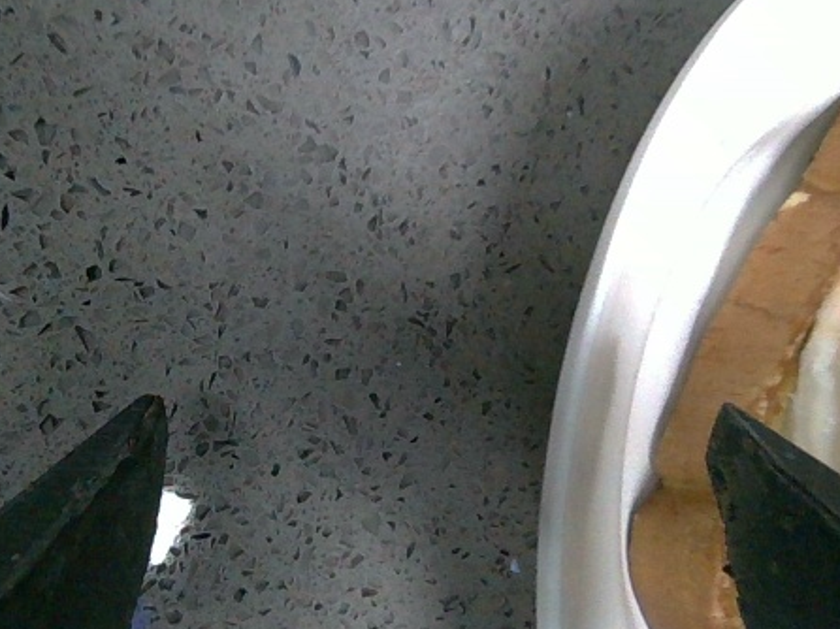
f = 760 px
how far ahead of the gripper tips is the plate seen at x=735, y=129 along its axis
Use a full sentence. The forward offset of the plate seen at x=735, y=129 from the gripper's fingertips along the approach axis is 1.8 in.
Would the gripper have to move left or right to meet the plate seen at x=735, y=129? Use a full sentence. With the gripper as reference, the plate seen at x=735, y=129 sits to the right.
